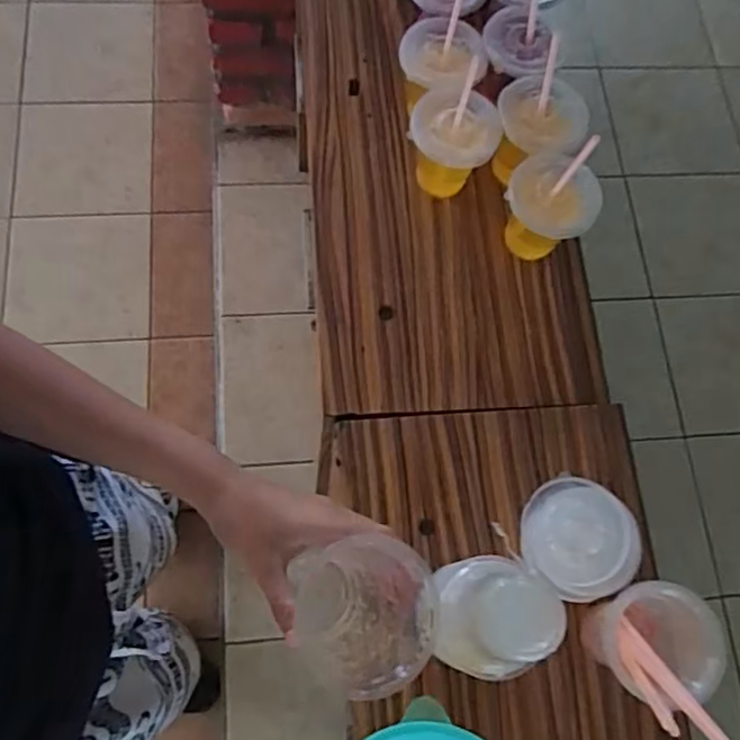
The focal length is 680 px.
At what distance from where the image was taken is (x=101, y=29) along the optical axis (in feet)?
5.131

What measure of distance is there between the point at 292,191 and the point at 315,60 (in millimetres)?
531

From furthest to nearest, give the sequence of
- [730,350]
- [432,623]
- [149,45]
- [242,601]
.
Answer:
[149,45] > [730,350] > [242,601] > [432,623]

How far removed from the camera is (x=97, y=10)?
5.180ft

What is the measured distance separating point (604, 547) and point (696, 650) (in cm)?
11.0

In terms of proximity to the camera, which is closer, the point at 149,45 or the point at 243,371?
the point at 243,371

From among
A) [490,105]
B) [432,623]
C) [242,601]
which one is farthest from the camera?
[242,601]

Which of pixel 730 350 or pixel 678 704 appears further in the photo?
pixel 730 350

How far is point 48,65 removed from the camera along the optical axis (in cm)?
150.3

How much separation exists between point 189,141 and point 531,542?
122.7 centimetres

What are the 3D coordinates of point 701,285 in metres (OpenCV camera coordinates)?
(0.741, -0.190, 1.517)

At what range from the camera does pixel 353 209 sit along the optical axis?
764mm

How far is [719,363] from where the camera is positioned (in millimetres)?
1362

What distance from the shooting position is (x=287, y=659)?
112.8cm

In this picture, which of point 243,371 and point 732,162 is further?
point 732,162

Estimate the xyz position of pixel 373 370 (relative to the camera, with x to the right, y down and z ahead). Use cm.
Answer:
(0.4, 0.1, 69.0)

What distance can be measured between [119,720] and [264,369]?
30.68 inches

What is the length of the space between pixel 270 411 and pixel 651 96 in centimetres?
116.0

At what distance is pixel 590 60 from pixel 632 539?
1349 mm

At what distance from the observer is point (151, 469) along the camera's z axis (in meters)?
0.414

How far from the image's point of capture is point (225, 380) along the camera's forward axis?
1.262 metres

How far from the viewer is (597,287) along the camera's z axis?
1431mm

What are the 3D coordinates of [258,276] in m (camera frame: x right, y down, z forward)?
(-0.217, -0.182, 1.318)
